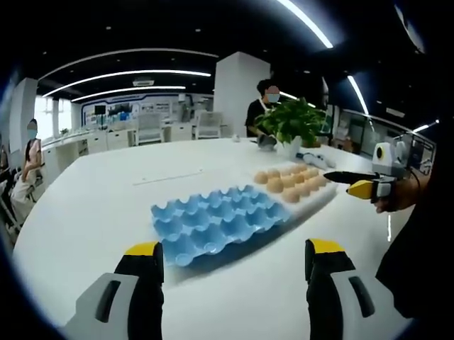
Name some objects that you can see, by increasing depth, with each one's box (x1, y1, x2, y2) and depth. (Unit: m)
- blue egg tray: [151, 186, 291, 266]; 0.208 m
- brown egg: [282, 188, 299, 203]; 0.307 m
- brown egg: [295, 183, 310, 197]; 0.334 m
- brown egg: [267, 178, 284, 193]; 0.347 m
- brown egg: [307, 178, 319, 191]; 0.368 m
- brown egg: [282, 176, 295, 188]; 0.375 m
- brown egg: [254, 171, 268, 184]; 0.388 m
- brown egg: [293, 173, 305, 183]; 0.404 m
- brown egg: [267, 169, 280, 179]; 0.415 m
- green potted plant: [255, 98, 326, 158]; 0.659 m
- white cabinet: [107, 130, 129, 150]; 1.854 m
- white chair: [136, 113, 164, 145]; 2.139 m
- white cabinet: [170, 123, 192, 142]; 2.484 m
- white chair: [195, 112, 222, 140]; 2.842 m

